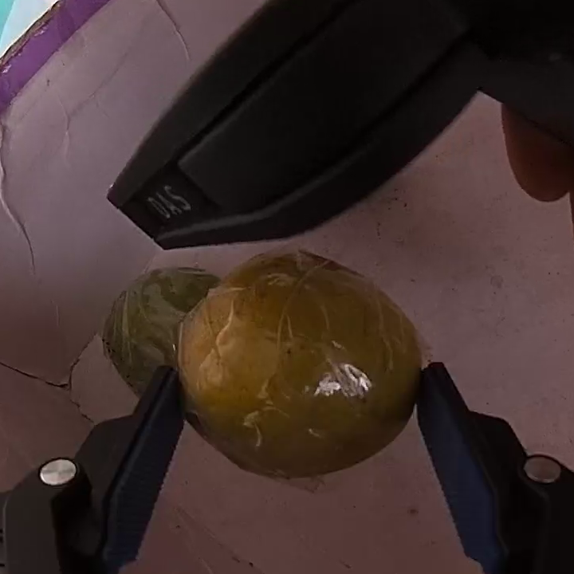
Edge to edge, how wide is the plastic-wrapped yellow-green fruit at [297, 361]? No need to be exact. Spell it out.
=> Fifty-four millimetres.
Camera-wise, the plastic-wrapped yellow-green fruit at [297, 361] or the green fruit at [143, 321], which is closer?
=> The plastic-wrapped yellow-green fruit.
